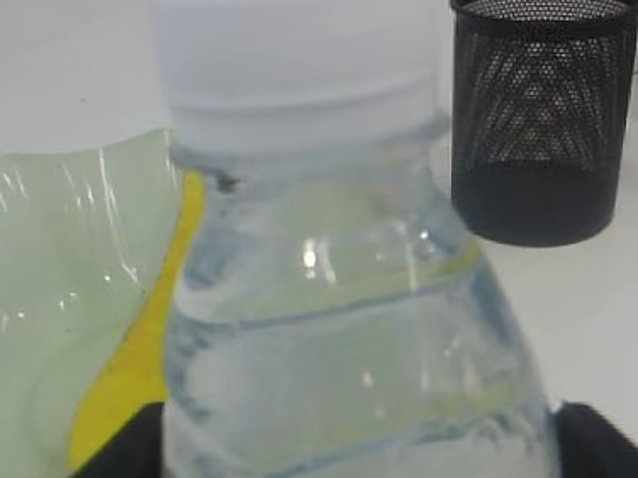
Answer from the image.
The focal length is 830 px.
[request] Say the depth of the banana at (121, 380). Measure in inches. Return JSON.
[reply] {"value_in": 10.1}
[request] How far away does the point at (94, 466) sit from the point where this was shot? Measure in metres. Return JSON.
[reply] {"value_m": 0.100}
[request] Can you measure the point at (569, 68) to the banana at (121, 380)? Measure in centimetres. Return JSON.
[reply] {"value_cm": 21.6}
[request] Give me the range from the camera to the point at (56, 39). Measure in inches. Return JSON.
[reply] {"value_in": 26.3}
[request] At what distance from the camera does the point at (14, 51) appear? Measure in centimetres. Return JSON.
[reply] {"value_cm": 64.8}
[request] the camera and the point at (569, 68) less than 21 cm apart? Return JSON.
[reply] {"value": false}
